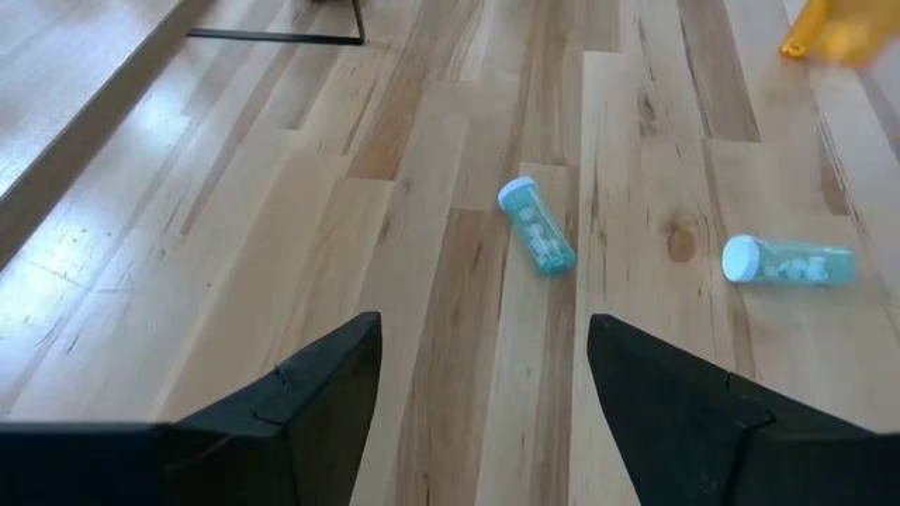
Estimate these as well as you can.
**Question:** Tap the smooth teal cylinder at (536,226) on its right side, camera view. Does the smooth teal cylinder at (536,226) end up closer or farther, relative to the white cap at (741,248)?
**Answer:** Farther.

**Question:** Say the white cap at (741,248) is blown rightward. Does it drift toward the edge or the middle of the image?
**Answer:** The edge.

